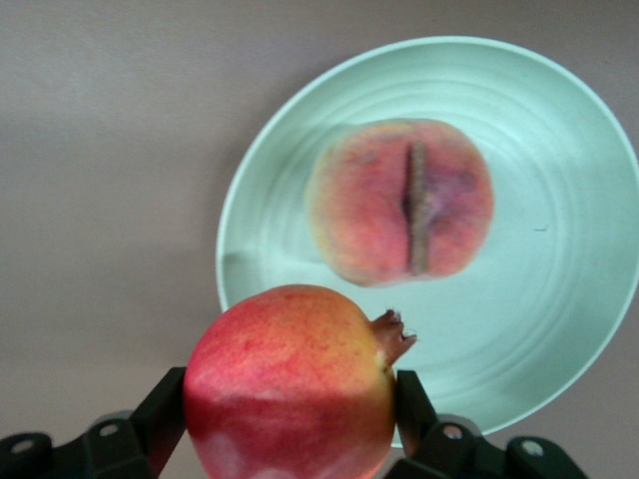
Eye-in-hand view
peach pixel ... (399, 203)
the spot at pixel (179, 141) depth estimate ... 204 millimetres
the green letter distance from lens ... Green letter not found
farther from camera (the spot at pixel (604, 382) vs the pomegranate seen at (292, 383)) ... The spot at pixel (604, 382)
real distance the spot at pixel (316, 237) to the mint plate seen at (559, 330) ... 171 millimetres
viewer distance to the spot at pixel (50, 293) ... 224 millimetres
